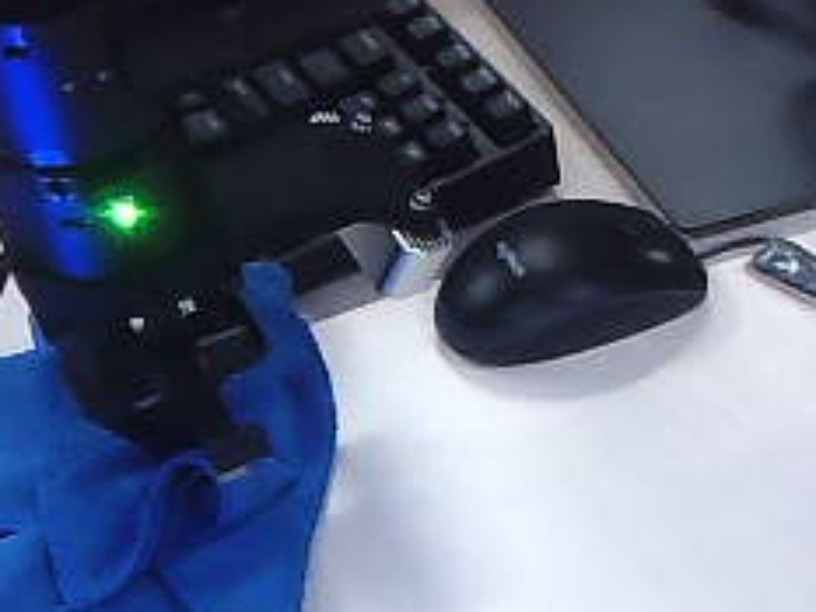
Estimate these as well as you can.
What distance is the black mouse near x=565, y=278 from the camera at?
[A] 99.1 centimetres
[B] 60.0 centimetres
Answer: [B]
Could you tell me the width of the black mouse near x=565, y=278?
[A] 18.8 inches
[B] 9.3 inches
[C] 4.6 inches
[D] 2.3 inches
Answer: [D]
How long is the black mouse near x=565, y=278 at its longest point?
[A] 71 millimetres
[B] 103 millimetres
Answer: [B]
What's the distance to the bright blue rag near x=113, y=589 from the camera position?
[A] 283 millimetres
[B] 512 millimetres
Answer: [B]
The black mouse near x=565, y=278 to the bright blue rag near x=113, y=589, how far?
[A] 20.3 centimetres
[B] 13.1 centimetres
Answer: [A]
